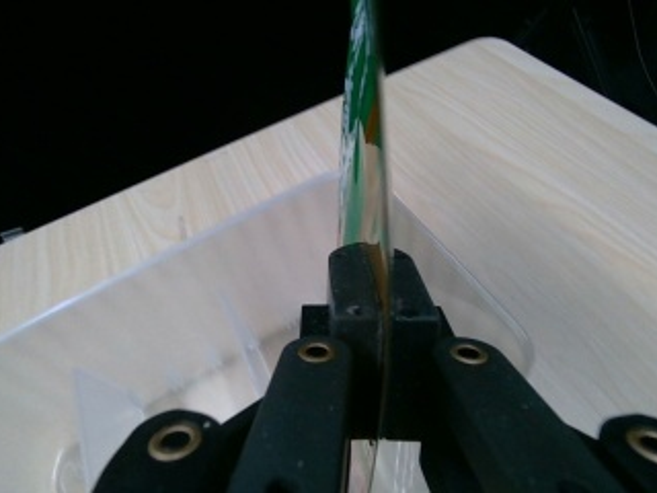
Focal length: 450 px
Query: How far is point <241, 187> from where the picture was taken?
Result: 369 mm or so.
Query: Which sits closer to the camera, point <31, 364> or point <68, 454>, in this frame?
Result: I'd say point <31, 364>.
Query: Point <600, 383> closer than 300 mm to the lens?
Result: yes
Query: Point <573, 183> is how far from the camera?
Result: About 314 mm.
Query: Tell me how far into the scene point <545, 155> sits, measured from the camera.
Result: Its depth is about 335 mm.
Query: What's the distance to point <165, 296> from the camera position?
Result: It's roughly 226 mm from the lens.
